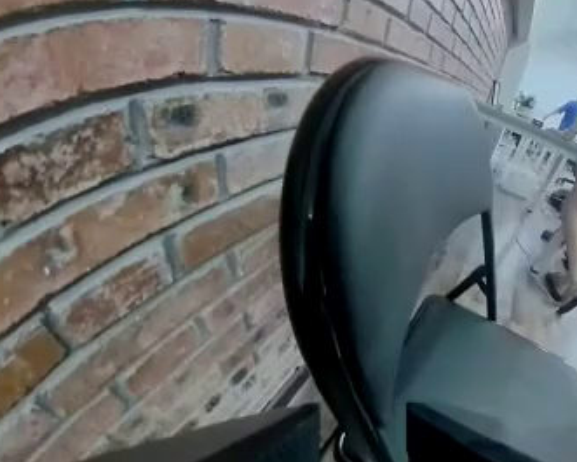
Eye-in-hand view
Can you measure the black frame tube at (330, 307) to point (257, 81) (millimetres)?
238
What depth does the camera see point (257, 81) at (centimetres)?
25.4
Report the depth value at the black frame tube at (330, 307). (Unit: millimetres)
101
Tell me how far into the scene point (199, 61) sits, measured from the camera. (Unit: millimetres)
206
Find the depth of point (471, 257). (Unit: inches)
48.1
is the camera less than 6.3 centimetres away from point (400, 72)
No.
